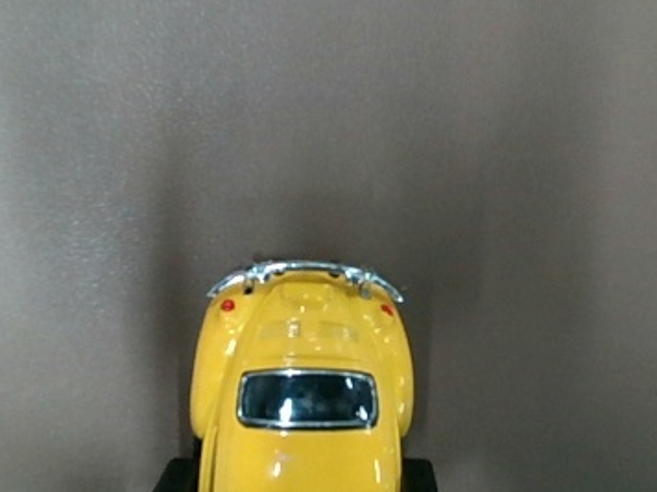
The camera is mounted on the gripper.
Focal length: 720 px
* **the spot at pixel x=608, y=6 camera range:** 6.1 in
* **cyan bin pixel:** No cyan bin in view
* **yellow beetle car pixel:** x=301, y=408
